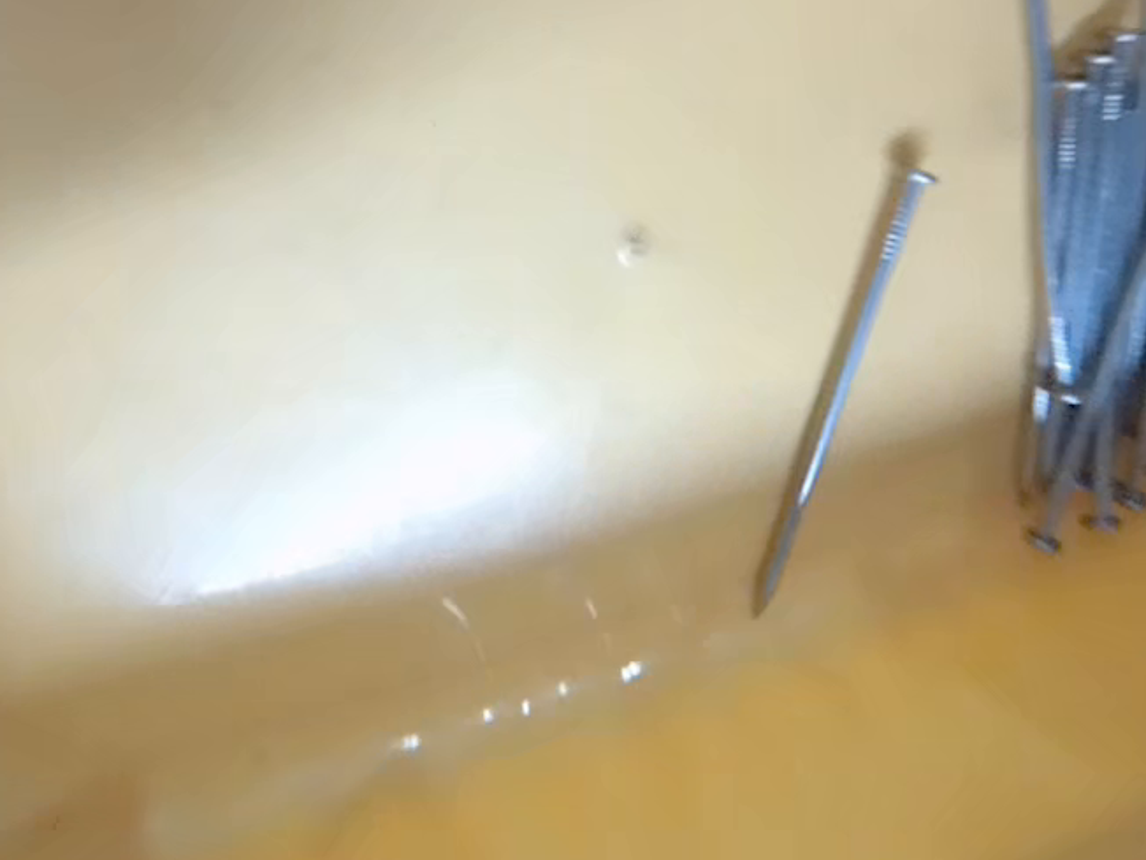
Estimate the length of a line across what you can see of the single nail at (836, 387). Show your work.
Actual span ≈ 7.6 cm
Edge pixels: (754, 601), (920, 169)
Span in pixels = √((920 − 754)² + (601 − 169)²) = 463 px
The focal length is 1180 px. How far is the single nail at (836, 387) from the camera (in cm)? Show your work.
Distance = focal length × actual span / span in pixels = 1180 × 7.6 / 463 = 19.4 cm
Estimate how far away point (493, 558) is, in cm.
19.5
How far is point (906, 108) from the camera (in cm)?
19.3
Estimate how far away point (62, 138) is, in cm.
16.0
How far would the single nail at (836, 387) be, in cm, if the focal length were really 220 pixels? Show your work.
Distance = focal length × actual span / span in pixels = 220 × 7.6 / 463 = 3.6 cm
